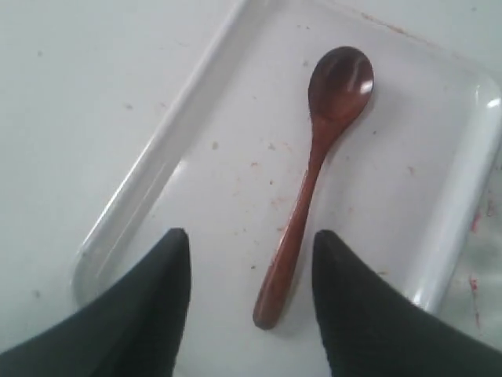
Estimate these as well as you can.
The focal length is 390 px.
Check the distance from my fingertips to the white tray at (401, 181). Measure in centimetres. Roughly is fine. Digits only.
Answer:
16
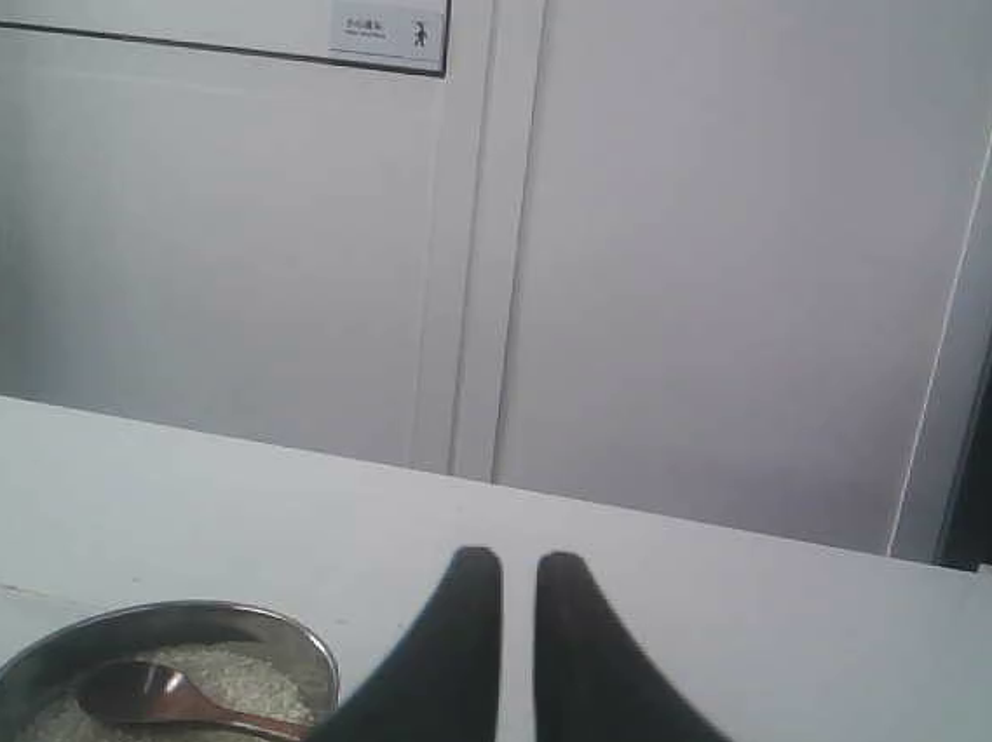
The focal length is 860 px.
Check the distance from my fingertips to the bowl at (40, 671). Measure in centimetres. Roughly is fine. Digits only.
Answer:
35
